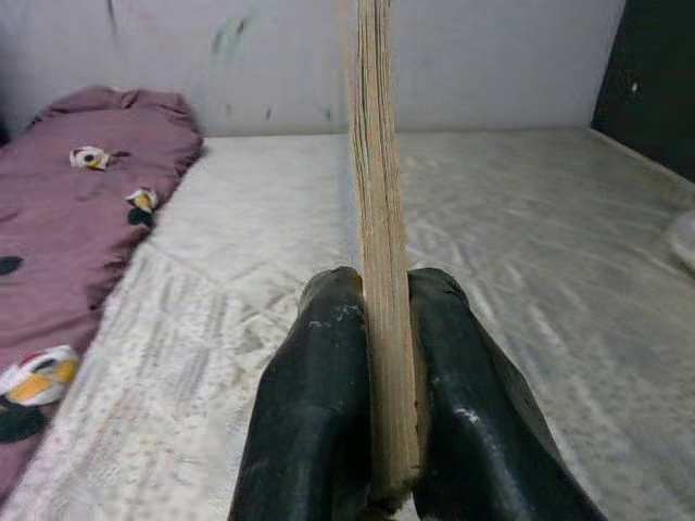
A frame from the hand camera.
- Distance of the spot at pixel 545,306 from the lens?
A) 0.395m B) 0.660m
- B
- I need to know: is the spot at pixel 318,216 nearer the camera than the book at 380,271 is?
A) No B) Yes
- A
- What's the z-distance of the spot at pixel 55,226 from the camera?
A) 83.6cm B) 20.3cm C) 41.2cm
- A
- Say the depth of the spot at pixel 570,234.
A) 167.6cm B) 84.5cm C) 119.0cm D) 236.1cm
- B
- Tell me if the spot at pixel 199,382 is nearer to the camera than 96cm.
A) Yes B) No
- A
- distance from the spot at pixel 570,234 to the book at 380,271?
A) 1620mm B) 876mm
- B
